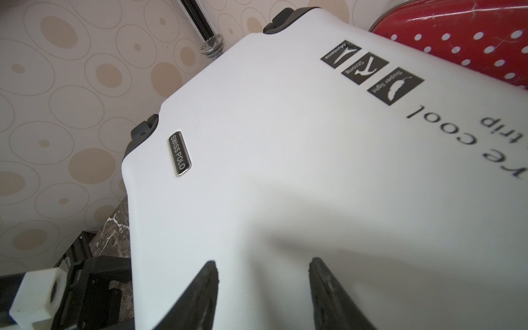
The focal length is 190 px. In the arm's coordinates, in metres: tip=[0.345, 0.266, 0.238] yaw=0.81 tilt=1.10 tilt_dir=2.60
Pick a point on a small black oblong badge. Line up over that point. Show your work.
Small black oblong badge: pixel (182, 162)
Where the gripper would land: (280, 274)
Error right in the image ~ -0.094 m
Error up in the image ~ 0.093 m
Image right, in the arm's axes = (cos(yaw), sin(yaw)) = (cos(0.81), sin(0.81)) = (0.689, 0.724)
Image up, in the arm's axes = (-sin(yaw), cos(yaw)) = (-0.724, 0.689)
Move = error right * image right + error up * image up = -0.094 * (0.689, 0.724) + 0.093 * (-0.724, 0.689) = (-0.132, -0.004) m
New position = tip + move = (0.345, 0.266) + (-0.132, -0.004) = (0.213, 0.262) m
Length of the move = sqrt((-0.132)**2 + (-0.004)**2) = 0.132 m
Lined up to begin with (within 0.02 m)? 0.132 >= 0.02, so no
